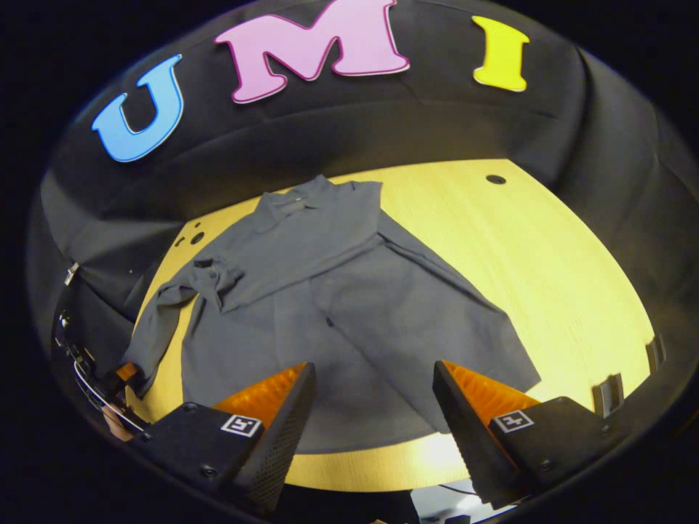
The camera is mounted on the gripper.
Q: Estimate how far the wooden table @ (555, 247) lies from point (543, 322) in the physical scene.
A. 187 mm
B. 278 mm
A: A
Q: i need the depth for the wooden table @ (555, 247)
A. 309 mm
B. 677 mm
A: A
Q: Distance of point (207, 288) from the lens?
A. 680 mm
B. 1241 mm
C. 2264 mm
D. 373 mm
A: D
Q: Do you think point (445, 355) or point (439, 176) is closer to the camera?
A. point (445, 355)
B. point (439, 176)
A: A
Q: Depth estimate for point (549, 205), please.
A. 80 mm
B. 387 mm
C. 37 mm
D. 176 mm
A: B
Q: Point (386, 238) — depth?
A. 1150 mm
B. 394 mm
C. 673 mm
D. 231 mm
A: B
